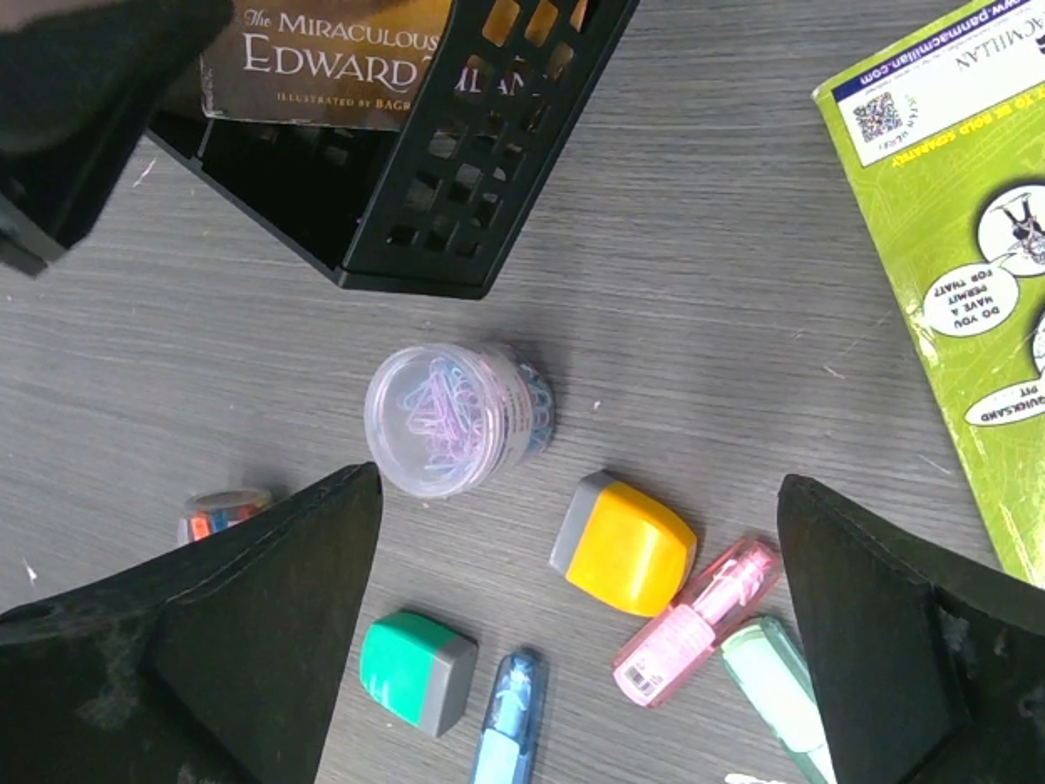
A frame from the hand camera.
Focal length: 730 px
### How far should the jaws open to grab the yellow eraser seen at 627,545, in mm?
~53 millimeters

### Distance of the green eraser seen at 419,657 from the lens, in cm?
~32.9 centimeters

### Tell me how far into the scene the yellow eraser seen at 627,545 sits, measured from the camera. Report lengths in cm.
~28.0 centimeters

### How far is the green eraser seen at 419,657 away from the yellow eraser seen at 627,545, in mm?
~121 millimeters

